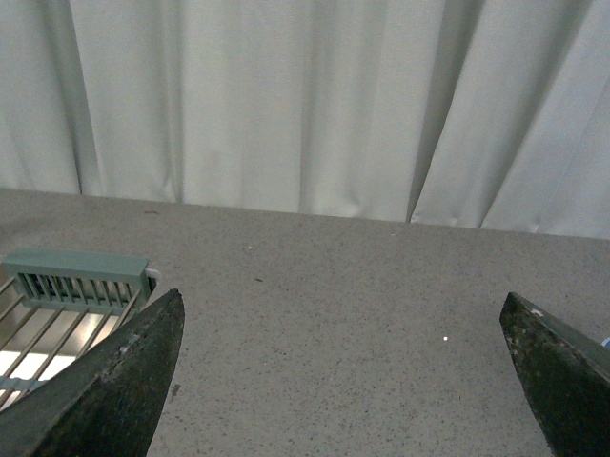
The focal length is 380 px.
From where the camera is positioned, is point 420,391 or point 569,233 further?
point 569,233

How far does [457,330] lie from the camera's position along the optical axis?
459 mm

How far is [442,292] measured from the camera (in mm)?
515

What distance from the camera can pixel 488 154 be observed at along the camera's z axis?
587 mm

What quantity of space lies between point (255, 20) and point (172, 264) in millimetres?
345

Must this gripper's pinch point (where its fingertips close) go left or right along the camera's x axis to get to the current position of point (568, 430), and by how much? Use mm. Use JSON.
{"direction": "right", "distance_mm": 44}

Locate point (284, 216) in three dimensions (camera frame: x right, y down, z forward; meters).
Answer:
(-0.034, -0.031, 0.652)

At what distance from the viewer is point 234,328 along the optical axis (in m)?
0.441

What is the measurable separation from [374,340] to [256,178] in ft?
1.061

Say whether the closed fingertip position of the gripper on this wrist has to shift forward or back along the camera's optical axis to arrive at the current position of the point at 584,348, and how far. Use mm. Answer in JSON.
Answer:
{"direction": "back", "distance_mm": 26}

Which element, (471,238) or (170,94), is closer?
(170,94)

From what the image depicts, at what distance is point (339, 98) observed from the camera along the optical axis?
546 millimetres

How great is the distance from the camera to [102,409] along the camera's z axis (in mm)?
66

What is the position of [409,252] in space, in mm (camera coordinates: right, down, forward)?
(161, 28, 585)

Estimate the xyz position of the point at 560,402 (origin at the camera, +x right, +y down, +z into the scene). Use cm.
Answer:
(5.4, 3.5, 7.9)

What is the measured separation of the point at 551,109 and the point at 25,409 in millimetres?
639

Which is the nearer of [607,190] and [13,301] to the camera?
[13,301]

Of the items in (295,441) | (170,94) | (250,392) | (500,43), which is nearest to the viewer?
(295,441)

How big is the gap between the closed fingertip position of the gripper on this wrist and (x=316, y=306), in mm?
384

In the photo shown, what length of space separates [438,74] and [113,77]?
46.0 centimetres

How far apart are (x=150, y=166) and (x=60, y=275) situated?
22.2cm

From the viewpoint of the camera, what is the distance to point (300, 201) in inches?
25.47

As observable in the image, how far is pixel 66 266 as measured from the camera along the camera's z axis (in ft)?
1.627

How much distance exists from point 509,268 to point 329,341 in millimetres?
317

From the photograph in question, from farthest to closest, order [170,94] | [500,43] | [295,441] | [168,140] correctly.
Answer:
[168,140]
[170,94]
[500,43]
[295,441]

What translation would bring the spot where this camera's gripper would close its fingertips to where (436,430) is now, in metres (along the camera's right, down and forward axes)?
(0.113, 0.165, 0.252)

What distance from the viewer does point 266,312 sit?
1.525 ft
